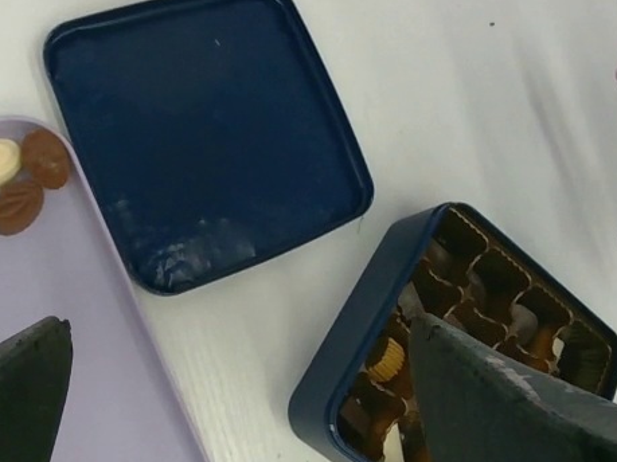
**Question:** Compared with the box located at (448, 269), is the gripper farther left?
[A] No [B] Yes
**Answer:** [B] Yes

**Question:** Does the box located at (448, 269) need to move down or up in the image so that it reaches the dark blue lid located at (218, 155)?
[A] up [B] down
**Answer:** [A] up

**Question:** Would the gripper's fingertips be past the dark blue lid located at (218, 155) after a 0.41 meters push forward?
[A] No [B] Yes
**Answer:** [B] Yes

